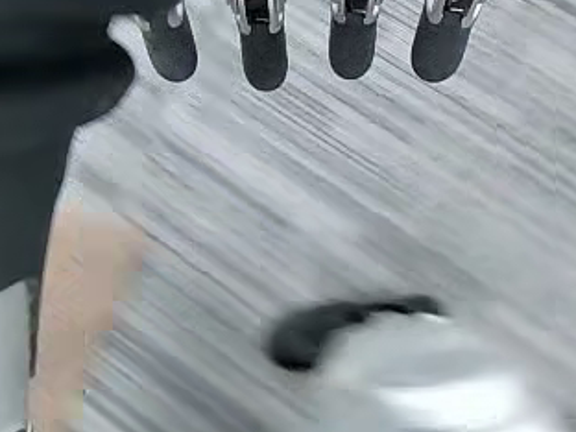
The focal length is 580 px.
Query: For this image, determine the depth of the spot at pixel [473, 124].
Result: 60.9 centimeters
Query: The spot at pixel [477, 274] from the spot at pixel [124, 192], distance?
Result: 38.0 centimeters
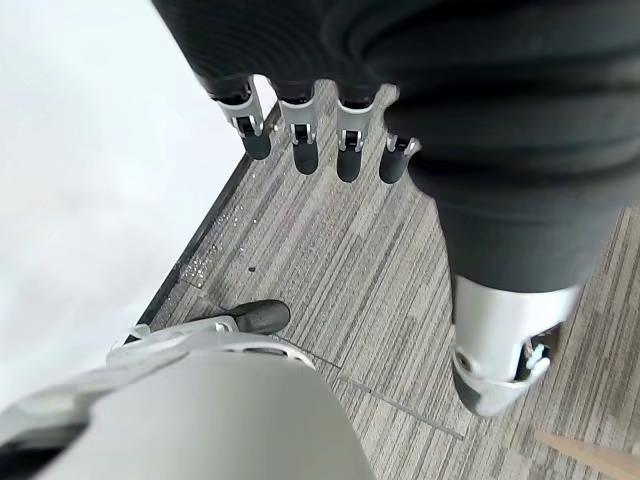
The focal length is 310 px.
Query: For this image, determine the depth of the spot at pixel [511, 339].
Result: 6.9 centimeters
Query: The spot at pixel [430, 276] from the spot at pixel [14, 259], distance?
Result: 64.9 centimeters
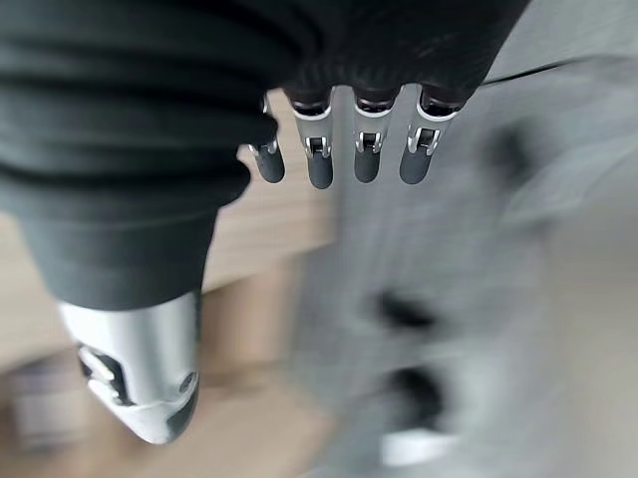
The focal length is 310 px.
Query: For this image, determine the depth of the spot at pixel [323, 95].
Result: 12.0 centimeters
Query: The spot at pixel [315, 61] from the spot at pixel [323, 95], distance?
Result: 5.7 centimeters
